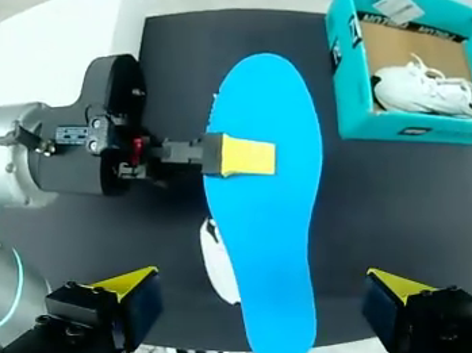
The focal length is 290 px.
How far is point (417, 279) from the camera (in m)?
0.510
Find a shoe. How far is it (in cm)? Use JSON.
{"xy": [414, 87], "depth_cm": 47.8}
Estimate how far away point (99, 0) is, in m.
0.400
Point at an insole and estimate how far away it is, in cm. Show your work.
Pixel: (264, 103)
Edge pixels: (210, 208), (311, 211)
Size in the image = √((311 − 210)² + (211 − 208)²) = 101 px
True size ≈ 7.4 cm
Distance from the camera = focal length × true size ÷ size in the image = 290 × 7.4 ÷ 101 = 21.2 cm
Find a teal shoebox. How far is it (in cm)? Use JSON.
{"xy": [380, 22], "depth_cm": 55.8}
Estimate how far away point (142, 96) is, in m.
0.224
